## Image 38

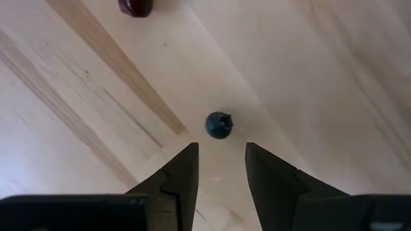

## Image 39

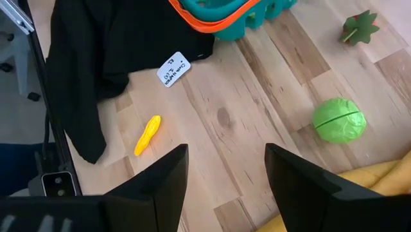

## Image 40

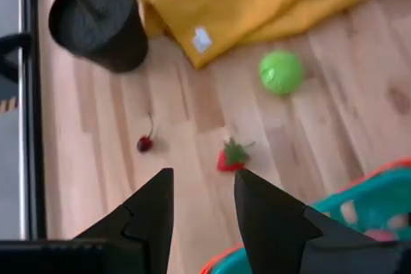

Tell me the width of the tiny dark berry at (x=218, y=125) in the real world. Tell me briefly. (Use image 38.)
I'd put it at 0.6 in.

